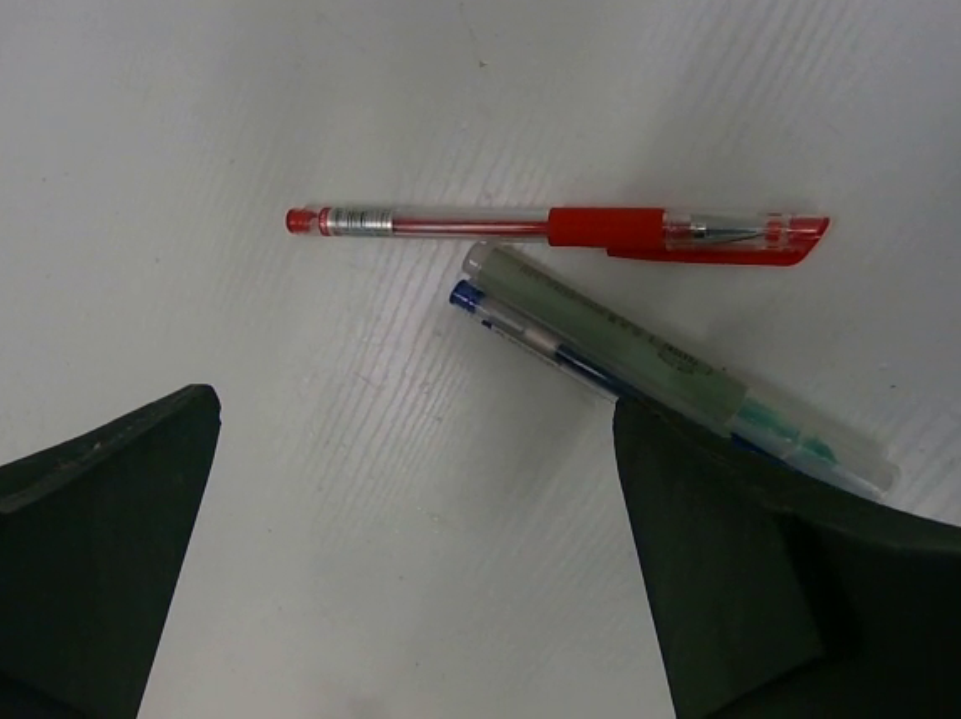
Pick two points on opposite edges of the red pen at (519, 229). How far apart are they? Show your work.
Real span ≈ 14.7 cm
Endpoints: (285, 221), (817, 240)
Apparent span = √((817 - 285)² + (240 - 221)²) = 532 px
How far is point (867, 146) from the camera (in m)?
0.15
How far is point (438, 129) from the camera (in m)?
0.19
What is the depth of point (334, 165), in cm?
20.3
